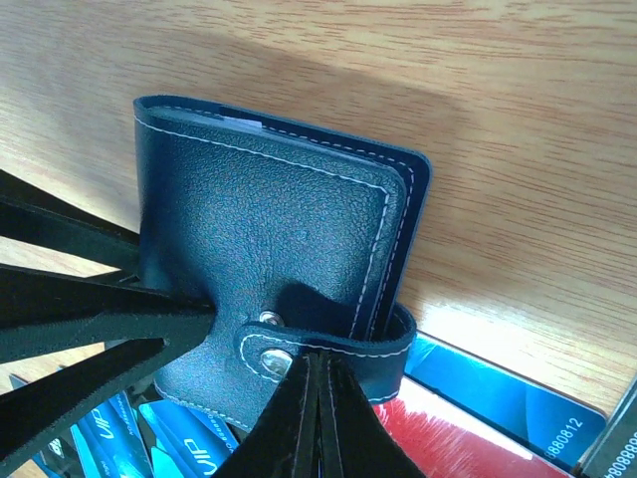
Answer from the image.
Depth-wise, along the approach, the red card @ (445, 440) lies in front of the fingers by 0.6 cm.
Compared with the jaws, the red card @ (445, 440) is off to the right.
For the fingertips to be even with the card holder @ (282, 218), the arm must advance 1.3 cm.
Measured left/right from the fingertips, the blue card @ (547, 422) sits 5.9 cm right.
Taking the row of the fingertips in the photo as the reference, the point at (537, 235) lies above it.
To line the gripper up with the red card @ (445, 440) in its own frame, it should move 3.8 cm right and 3.2 cm down.
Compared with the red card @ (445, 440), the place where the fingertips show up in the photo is higher.
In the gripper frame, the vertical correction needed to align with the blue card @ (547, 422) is 1.5 cm down.
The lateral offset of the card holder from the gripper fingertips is 0.9 cm left.
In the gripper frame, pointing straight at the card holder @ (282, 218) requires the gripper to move up.
